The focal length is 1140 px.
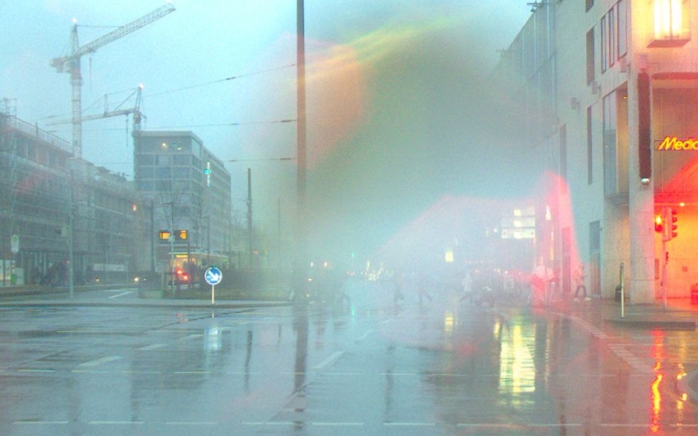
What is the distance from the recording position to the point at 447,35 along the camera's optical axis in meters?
59.2

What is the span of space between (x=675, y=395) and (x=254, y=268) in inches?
1194

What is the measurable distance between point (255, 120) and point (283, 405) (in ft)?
33.2

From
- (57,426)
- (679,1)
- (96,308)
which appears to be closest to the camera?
(57,426)

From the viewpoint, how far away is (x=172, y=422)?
42.0 meters

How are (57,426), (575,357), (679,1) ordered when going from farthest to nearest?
(575,357) → (679,1) → (57,426)

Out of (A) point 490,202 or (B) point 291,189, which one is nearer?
(B) point 291,189

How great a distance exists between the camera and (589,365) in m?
58.4

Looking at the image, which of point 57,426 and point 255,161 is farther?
point 255,161

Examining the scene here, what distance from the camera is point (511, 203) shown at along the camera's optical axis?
59520 mm

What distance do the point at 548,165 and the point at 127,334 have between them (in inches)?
1025

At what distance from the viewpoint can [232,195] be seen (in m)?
42.8

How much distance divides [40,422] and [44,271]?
238 feet

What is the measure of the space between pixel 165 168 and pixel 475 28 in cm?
2262

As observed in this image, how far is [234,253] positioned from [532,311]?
21688 millimetres

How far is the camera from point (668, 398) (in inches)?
535

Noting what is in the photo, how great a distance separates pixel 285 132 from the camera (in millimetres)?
42967

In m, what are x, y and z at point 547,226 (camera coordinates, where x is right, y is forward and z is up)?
(10.34, 59.25, -0.40)

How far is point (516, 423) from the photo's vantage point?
58771mm

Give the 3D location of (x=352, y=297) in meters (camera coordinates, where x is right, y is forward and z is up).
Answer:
(0.15, 47.44, -3.14)

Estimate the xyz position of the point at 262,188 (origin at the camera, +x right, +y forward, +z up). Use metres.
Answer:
(-3.19, 42.90, 1.03)

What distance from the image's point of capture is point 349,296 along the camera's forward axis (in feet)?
156
